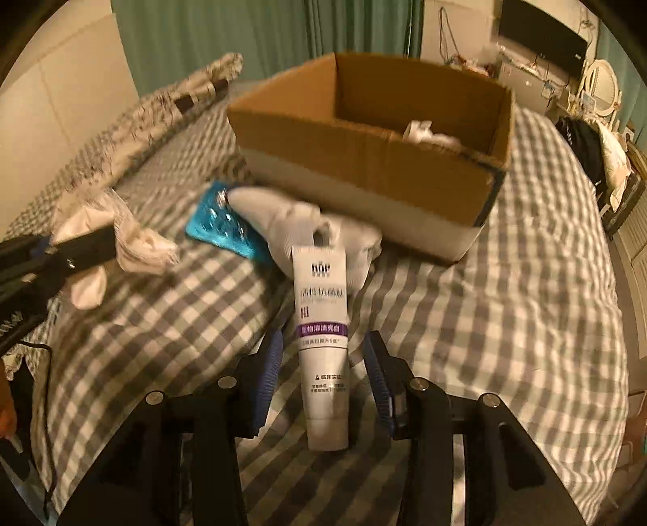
Q: If the image were spun a whole turn in its own plane, would the white tube lie to the right or left of the blue tissue pack?
a: left b: right
A: b
Q: In Hebrew reading order, which of the white tube or the blue tissue pack would be read last?
a: the blue tissue pack b: the white tube
A: a
